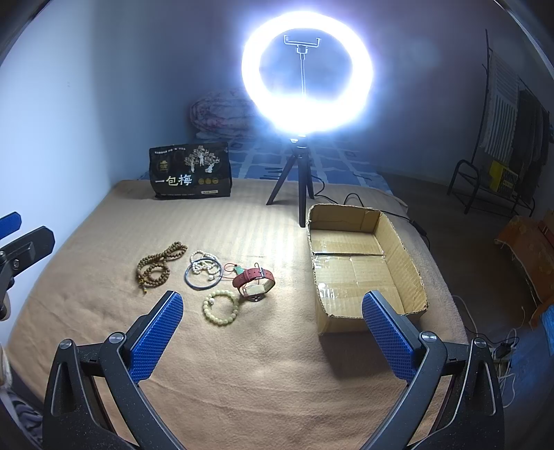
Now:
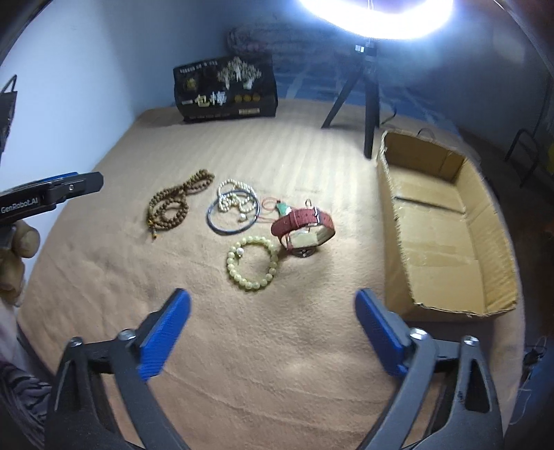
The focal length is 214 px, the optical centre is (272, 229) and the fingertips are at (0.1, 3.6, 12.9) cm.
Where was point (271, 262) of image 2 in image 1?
[234, 306]
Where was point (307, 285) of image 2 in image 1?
[260, 319]
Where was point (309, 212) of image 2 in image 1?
[256, 270]
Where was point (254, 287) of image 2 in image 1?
[224, 323]
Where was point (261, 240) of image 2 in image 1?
[226, 292]
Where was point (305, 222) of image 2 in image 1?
[254, 276]
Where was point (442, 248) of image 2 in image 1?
[362, 283]
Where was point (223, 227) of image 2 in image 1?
[197, 284]
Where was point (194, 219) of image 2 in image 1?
[175, 279]
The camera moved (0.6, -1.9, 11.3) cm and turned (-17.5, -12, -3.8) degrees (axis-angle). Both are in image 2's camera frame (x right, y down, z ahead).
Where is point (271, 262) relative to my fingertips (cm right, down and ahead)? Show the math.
In image 1: (234, 306)
Lens distortion: too large to triangulate
Depth by eye: about 23.0 cm
Right of the camera = (x - centre x) * depth / focal length = (271 - 272) * 23.0 / 214 = -0.1 cm
Down from the camera = (y - centre y) * depth / focal length = (262 - 229) * 23.0 / 214 = 3.5 cm
From the fingertips = (right, down, depth) - fingertips = (-0.1, 3.5, 23.0) - (0.1, 3.6, 12.9) = (-0.2, -0.1, 10.1) cm
Between the fingers? no
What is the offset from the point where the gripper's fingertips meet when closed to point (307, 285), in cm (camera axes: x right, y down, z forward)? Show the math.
In image 1: (260, 319)
Lens distortion: too large to triangulate
Depth by eye: about 21.4 cm
Right of the camera: about 3.7 cm
Down from the camera: about 5.8 cm
From the fingertips = (right, down, depth) - fingertips = (3.7, 5.8, 21.4) - (0.1, 3.6, 12.9) = (3.6, 2.2, 8.5) cm
Between the fingers? no
